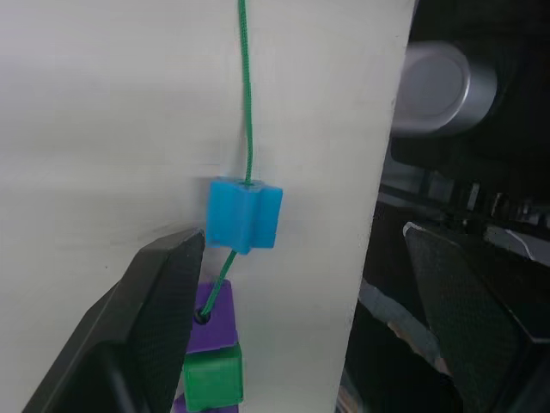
- How far does the camera sit from the purple block @ <212, 335>?
[A] 0.129m
[B] 0.281m
- A
- How wide does the small blue plastic block @ <243, 211> measure?
[A] 0.024m
[B] 0.040m
[C] 0.066m
- A
